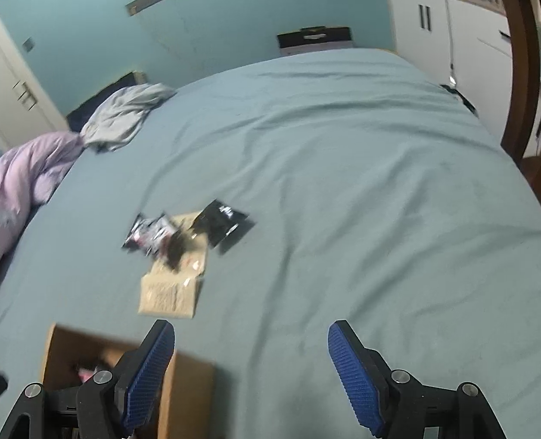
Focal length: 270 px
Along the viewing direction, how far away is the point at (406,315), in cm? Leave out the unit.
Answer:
20.8
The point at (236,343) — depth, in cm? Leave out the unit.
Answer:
23.0
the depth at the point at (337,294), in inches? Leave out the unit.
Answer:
9.4
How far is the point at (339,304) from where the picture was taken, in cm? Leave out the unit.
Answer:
23.2
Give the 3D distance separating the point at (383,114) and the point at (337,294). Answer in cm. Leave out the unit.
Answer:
32.7
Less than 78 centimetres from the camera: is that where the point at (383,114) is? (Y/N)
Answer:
Y
